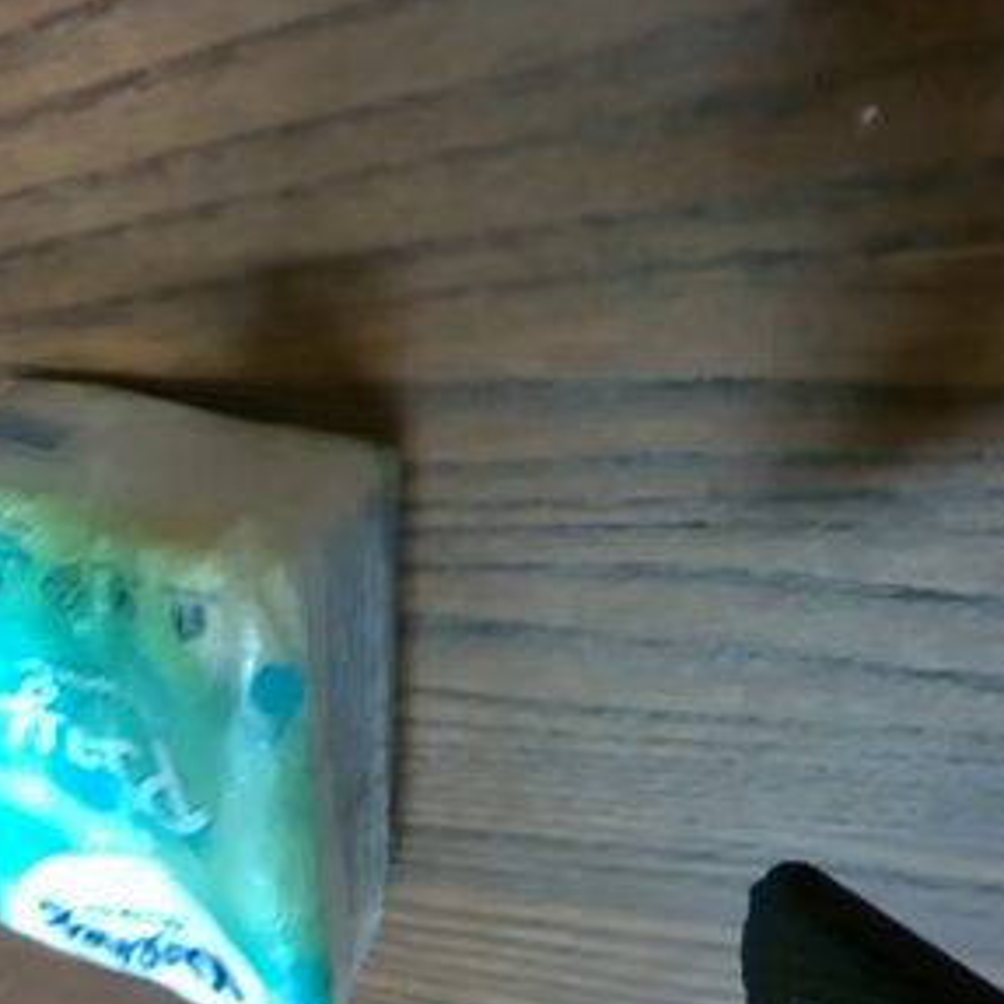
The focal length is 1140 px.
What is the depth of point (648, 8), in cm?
9.7
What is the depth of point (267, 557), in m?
0.106
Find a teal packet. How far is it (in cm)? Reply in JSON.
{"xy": [152, 540], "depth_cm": 10.9}
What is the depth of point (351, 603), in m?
0.121
